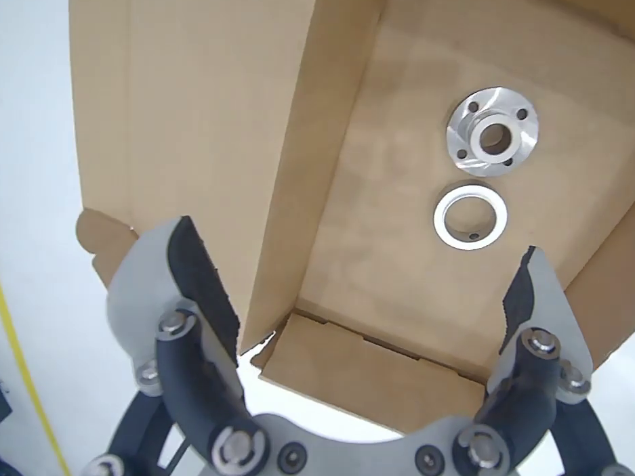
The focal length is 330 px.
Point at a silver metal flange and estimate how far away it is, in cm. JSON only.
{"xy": [484, 125], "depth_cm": 18.9}
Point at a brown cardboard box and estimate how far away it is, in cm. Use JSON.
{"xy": [279, 43], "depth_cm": 16.2}
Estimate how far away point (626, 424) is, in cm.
30.8
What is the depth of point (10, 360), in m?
1.864
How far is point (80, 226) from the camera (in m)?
0.342
